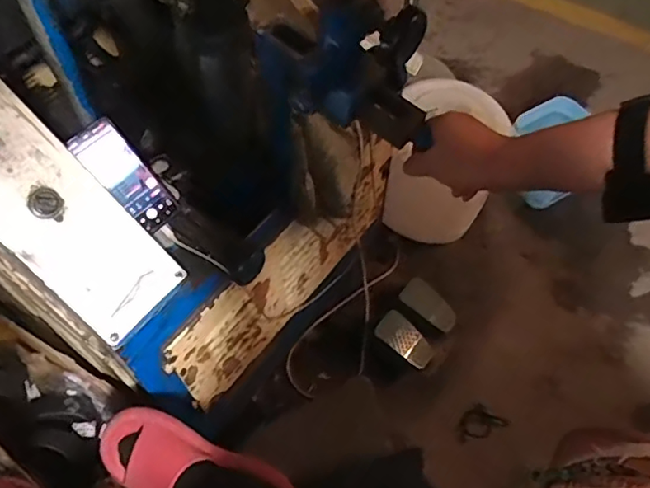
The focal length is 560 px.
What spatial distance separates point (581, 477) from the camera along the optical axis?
59.7cm

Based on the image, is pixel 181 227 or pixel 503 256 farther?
pixel 503 256

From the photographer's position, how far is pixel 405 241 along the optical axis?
4.729 feet

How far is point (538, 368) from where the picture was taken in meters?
1.354

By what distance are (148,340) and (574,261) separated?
1.172 m

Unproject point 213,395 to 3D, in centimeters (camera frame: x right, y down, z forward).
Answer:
(-19.6, 26.5, 97.4)

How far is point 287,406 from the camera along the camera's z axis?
130.2cm

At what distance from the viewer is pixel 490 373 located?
1332 millimetres

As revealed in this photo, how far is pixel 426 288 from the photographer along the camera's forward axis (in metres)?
1.312

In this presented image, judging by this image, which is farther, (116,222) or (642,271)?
(642,271)

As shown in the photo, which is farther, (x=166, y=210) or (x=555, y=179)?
(x=166, y=210)

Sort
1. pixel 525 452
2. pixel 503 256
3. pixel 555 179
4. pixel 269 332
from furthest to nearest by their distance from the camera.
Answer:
pixel 503 256 → pixel 525 452 → pixel 269 332 → pixel 555 179

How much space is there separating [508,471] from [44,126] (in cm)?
112.6

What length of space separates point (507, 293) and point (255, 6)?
101.1 cm

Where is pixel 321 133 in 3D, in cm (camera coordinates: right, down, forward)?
(-0.5, -15.6, 78.8)

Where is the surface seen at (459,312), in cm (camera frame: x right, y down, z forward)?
(33.4, 16.8, 137.5)

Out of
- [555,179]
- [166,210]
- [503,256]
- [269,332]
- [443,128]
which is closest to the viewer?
[555,179]

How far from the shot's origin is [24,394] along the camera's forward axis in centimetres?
92.4

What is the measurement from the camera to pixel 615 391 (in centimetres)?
135.0

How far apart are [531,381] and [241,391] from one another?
0.693 metres

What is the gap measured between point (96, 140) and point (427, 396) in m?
0.914

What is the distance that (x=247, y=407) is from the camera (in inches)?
49.74

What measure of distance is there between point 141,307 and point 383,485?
493 millimetres
